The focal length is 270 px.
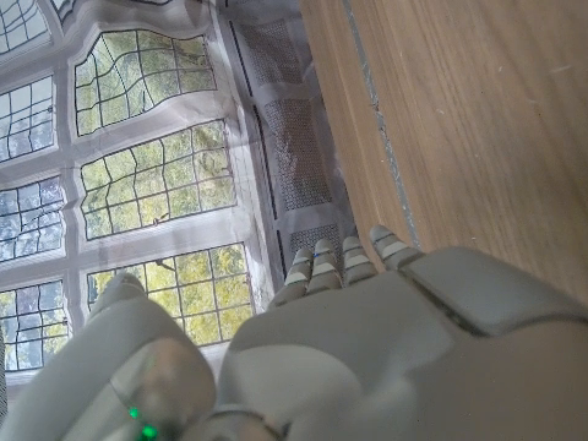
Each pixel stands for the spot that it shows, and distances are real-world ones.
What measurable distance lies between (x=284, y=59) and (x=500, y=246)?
1.790 feet

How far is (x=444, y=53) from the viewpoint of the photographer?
0.177 metres

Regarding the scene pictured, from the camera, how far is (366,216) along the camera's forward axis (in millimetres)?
445

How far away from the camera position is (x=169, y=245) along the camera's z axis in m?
0.511

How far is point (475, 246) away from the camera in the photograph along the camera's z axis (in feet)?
0.621

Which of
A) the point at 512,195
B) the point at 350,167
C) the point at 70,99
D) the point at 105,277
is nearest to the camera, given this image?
the point at 512,195

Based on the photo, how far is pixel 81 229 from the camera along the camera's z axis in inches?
21.57

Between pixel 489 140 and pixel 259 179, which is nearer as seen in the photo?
pixel 489 140

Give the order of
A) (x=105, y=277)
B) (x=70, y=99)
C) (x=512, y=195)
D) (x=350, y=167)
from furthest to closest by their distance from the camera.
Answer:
(x=70, y=99)
(x=105, y=277)
(x=350, y=167)
(x=512, y=195)

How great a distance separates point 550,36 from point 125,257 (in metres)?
0.615

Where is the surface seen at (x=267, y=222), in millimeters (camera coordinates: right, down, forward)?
(-52, 4, 510)

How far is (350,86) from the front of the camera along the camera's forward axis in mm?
378

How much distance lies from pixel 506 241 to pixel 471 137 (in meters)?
0.058

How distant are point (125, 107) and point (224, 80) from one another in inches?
8.61

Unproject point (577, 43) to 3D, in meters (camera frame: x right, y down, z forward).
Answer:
(0.100, -0.058, 0.107)

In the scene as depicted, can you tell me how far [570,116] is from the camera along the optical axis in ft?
0.375

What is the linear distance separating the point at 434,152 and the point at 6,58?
99.1 cm

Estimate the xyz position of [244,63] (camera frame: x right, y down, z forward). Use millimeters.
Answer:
(-106, -302, 570)

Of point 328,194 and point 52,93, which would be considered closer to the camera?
point 328,194

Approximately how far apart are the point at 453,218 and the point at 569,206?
0.085 m

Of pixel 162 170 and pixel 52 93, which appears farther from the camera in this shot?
pixel 52 93

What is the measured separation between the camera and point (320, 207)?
0.528 metres

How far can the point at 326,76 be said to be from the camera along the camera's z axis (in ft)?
1.678
